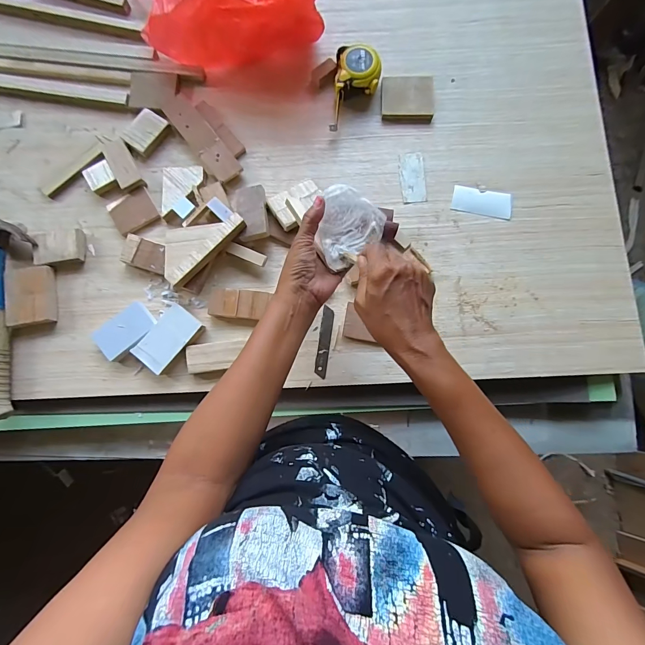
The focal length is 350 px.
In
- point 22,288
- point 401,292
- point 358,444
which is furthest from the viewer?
point 22,288

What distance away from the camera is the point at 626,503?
1.142 meters

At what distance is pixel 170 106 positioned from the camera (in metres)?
0.552

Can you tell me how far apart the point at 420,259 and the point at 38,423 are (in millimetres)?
610

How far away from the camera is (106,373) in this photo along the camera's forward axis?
0.500m

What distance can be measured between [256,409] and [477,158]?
0.504m

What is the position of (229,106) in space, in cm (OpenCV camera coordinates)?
(-15.1, -34.9, 56.6)

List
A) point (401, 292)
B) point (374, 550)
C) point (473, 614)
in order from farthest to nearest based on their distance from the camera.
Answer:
point (401, 292)
point (374, 550)
point (473, 614)

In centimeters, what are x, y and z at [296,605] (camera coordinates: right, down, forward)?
(-1.2, 13.3, 16.5)

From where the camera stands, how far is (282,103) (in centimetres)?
57.4

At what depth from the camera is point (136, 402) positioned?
1.706 feet

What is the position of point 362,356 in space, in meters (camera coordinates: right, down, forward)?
(0.058, 0.048, 0.503)

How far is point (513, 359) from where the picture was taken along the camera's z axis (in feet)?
1.657

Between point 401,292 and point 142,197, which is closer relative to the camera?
point 401,292

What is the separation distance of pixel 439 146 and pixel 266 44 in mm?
306

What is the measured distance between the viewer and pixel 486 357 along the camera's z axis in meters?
0.513

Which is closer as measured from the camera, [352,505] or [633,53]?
[352,505]

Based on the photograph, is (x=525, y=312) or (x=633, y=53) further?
(x=633, y=53)

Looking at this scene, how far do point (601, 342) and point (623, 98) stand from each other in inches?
57.55

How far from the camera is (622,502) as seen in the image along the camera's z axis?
1.150m

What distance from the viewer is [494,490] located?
0.296 metres

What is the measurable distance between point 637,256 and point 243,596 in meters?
1.659

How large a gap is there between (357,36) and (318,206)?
0.410m
